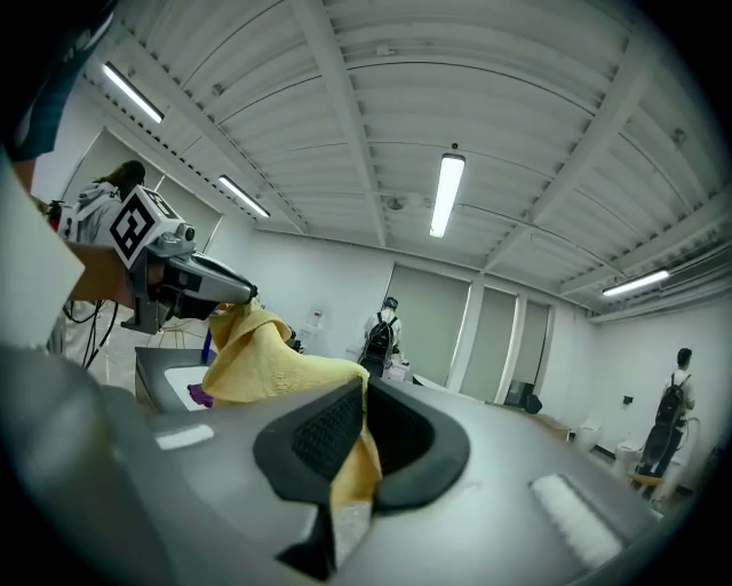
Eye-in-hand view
Estimate depth: the spot at pixel x=439, y=275. [metres] Number only. -> 3.36
Checking: how far is the spot at pixel x=246, y=175 from my camera right now in metres? Number only. -> 2.08
How far from the spot at pixel x=246, y=175 is the spot at pixel x=249, y=174 in metres? Number only. -> 0.06
Where along the depth axis is the spot at pixel x=249, y=174, counting from the camera in metres? Number only. -> 2.11
how far the spot at pixel x=357, y=291 from the spot at pixel x=461, y=258
[metres] Number only. -> 2.14
What is the depth value of the spot at pixel x=357, y=291 in metres? Number only. -> 3.53
Can you tell how far the spot at pixel x=461, y=258 is from the camera in metres? Number only. -> 2.97
